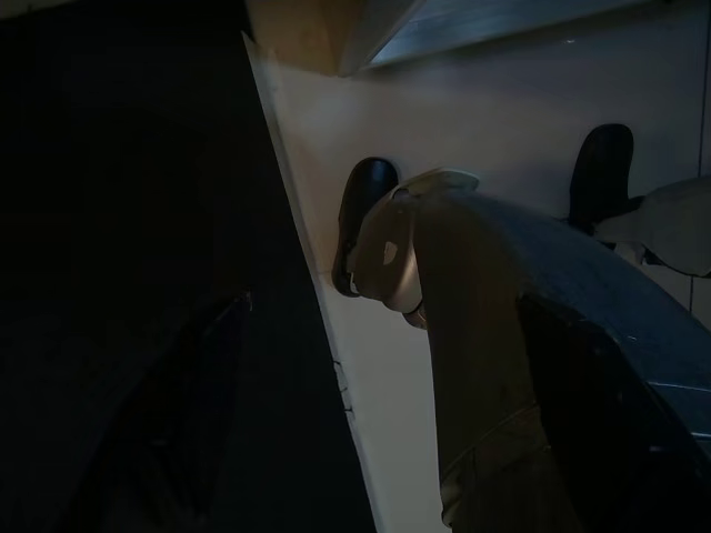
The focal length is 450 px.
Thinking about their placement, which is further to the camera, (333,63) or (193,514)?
(333,63)

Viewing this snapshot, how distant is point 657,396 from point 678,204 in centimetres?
37.0

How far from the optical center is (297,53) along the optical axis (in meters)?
0.53

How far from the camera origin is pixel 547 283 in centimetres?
13.4

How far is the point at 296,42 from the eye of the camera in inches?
20.78

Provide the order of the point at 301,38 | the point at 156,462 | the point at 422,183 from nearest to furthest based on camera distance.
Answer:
the point at 156,462 → the point at 422,183 → the point at 301,38

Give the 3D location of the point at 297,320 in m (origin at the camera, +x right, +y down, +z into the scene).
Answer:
(-0.080, 0.073, 0.609)

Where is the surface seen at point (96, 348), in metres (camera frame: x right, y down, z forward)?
(-0.345, 0.108, 0.586)

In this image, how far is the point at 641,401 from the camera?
7.0cm

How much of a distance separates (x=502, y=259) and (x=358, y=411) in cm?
55.1

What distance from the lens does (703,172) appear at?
576mm

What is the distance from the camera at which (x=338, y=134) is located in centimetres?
56.6

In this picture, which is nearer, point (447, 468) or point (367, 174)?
point (447, 468)

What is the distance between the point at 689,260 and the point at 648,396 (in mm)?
344

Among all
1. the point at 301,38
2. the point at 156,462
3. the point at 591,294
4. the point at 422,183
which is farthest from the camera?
the point at 301,38

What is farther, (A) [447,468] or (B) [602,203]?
(B) [602,203]

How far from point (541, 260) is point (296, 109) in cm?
46.9

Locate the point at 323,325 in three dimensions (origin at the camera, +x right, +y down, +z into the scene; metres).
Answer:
(-0.044, 0.082, 0.616)

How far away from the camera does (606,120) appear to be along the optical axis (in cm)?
56.1

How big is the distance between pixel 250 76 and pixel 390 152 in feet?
0.64

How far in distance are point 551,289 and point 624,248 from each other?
0.40 meters

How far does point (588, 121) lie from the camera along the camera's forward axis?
0.57m

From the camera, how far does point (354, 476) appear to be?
0.68 m
